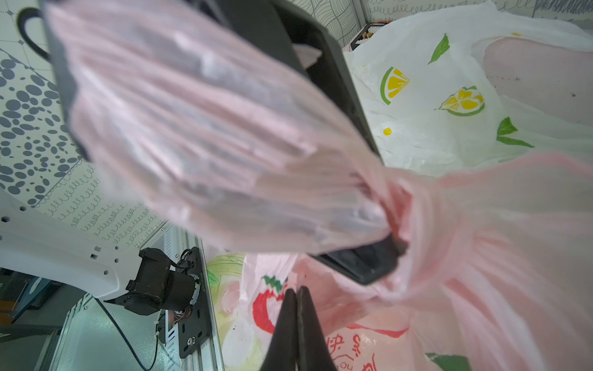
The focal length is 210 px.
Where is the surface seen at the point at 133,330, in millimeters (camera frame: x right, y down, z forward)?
(-370, 322, 478)

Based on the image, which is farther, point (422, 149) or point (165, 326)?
point (165, 326)

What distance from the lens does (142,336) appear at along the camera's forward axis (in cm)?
45.5

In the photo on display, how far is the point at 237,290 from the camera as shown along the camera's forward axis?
0.390 m

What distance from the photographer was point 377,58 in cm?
40.5

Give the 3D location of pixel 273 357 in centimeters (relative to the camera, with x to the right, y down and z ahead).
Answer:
(-0.6, 4.8, 6.0)

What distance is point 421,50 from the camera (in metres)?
0.374

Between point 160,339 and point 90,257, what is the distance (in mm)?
241

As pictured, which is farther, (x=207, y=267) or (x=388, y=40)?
(x=207, y=267)

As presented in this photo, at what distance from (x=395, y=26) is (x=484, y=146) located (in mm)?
277

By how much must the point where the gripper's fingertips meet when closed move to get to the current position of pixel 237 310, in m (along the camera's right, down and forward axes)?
(-0.100, 0.164, 0.273)

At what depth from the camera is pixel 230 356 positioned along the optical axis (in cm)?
33.4

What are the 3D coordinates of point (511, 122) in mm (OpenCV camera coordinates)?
(261, -66, 248)

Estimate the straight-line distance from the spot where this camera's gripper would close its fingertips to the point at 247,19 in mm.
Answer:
98

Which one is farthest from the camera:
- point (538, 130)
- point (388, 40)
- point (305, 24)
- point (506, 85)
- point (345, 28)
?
point (345, 28)

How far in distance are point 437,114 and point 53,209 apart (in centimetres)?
84.1

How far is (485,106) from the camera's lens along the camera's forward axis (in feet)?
0.815

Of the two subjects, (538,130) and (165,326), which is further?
(165,326)

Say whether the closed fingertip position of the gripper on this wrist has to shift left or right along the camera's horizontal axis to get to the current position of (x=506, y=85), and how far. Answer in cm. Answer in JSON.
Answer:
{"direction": "right", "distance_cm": 31.7}

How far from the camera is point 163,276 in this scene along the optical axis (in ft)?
1.227

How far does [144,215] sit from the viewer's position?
25.04 inches

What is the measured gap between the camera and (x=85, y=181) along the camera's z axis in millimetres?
519

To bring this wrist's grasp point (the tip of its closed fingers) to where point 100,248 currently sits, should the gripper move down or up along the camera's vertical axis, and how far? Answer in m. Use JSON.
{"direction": "down", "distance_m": 0.042}

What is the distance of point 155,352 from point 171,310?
0.067 meters

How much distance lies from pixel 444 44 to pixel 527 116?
182mm

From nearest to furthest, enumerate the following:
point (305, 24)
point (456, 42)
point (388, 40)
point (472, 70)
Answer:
point (305, 24) → point (472, 70) → point (456, 42) → point (388, 40)

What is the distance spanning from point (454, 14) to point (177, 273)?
2.164 ft
